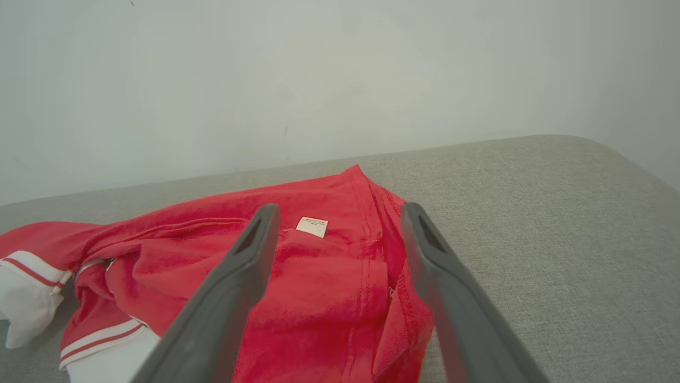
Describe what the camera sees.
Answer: A red garment with white striped trim lies on a grey surface against a pale wall, with two dark gripper fingers in front of it.
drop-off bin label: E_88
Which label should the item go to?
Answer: It should go to E_88.
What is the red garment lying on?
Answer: The red garment is lying on a grey surface.
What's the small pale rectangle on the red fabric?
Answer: a tag or label
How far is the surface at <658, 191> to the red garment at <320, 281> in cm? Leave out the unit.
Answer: 36.7
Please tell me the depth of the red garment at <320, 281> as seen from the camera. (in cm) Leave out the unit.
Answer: 20.9
